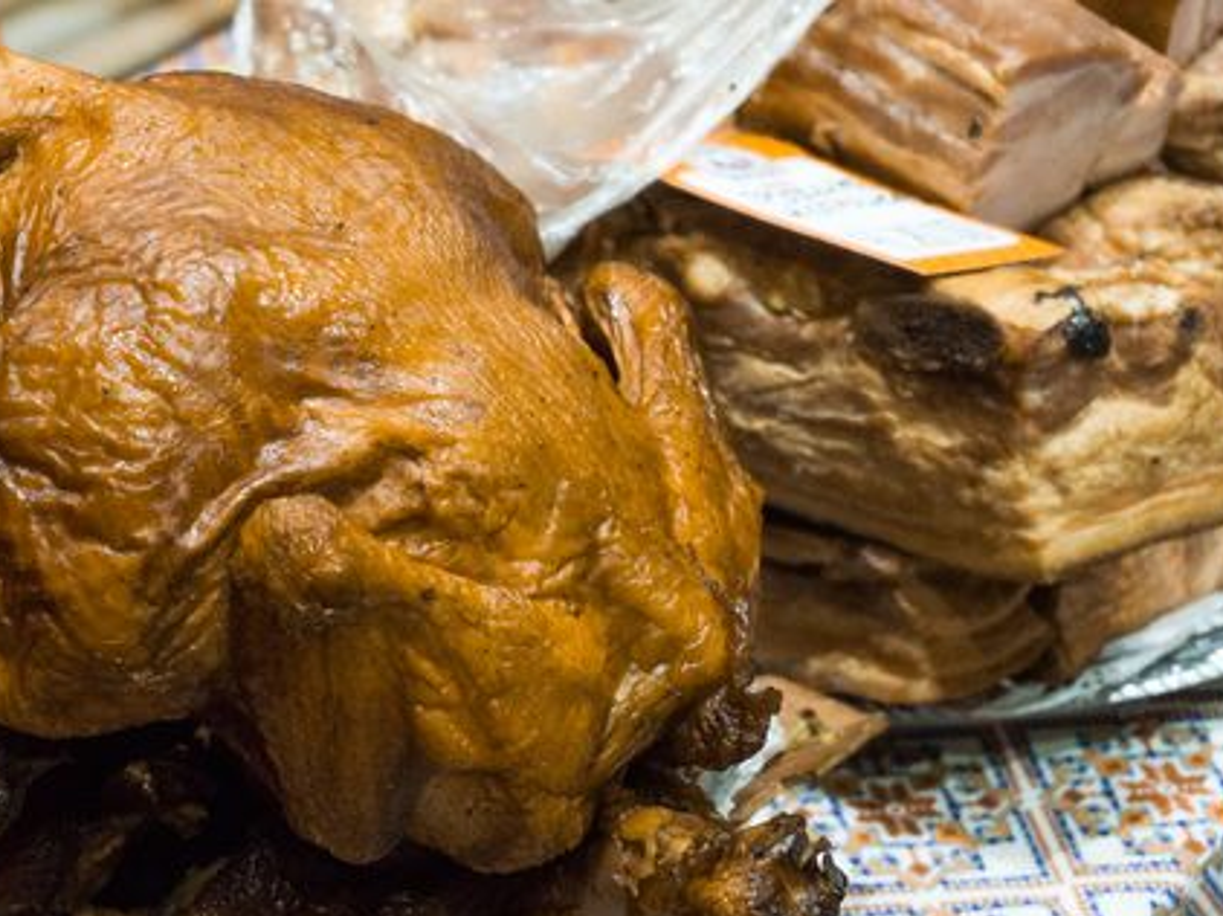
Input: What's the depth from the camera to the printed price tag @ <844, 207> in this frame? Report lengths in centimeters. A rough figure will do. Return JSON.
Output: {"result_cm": 64}
